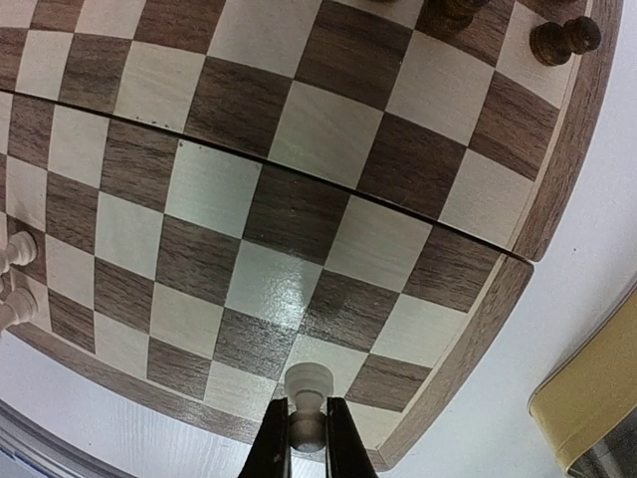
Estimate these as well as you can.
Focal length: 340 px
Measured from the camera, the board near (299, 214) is 11.5 cm away.
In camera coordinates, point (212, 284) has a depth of 12.6 cm.
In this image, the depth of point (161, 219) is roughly 11.8 cm.
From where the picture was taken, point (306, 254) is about 12.0 cm away.
